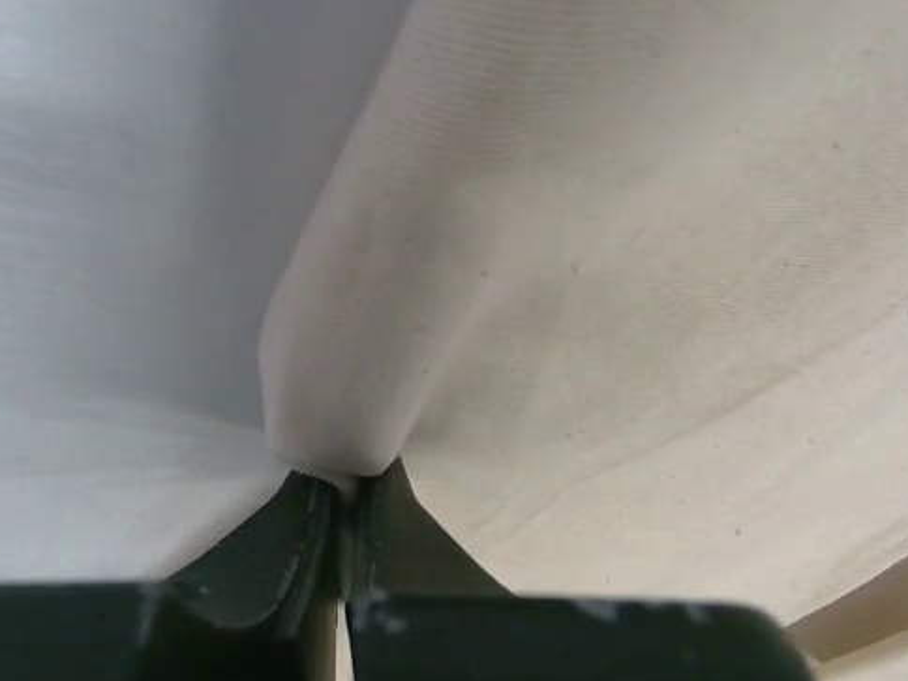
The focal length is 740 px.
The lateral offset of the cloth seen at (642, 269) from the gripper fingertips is five centimetres right.
